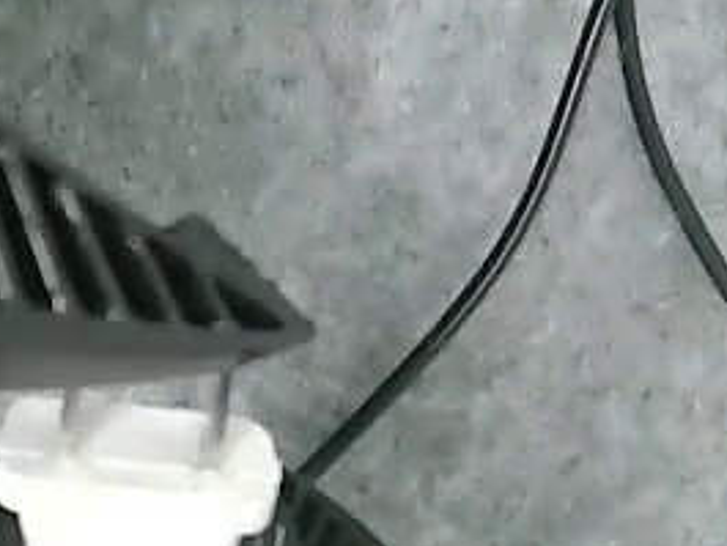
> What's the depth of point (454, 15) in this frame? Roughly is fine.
0.23 m
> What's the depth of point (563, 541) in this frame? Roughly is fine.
0.26 m
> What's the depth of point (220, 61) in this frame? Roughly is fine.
0.21 m
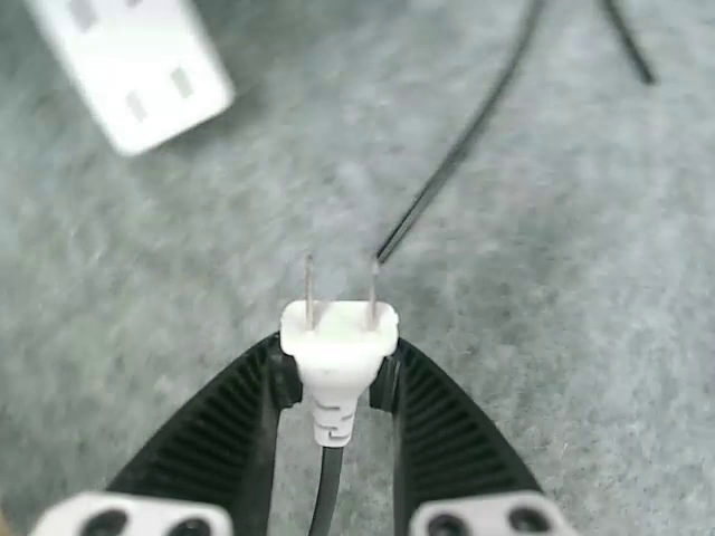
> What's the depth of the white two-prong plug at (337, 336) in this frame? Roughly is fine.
0.11 m
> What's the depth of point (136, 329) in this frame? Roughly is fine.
0.16 m
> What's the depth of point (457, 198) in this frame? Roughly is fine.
0.17 m
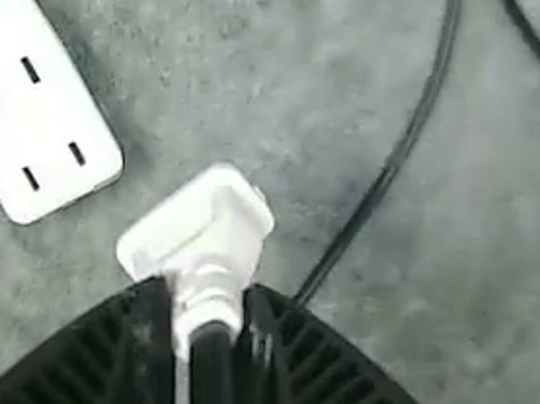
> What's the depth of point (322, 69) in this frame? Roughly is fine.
0.23 m
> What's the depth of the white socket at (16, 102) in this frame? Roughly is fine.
0.20 m
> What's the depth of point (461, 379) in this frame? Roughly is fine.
0.26 m
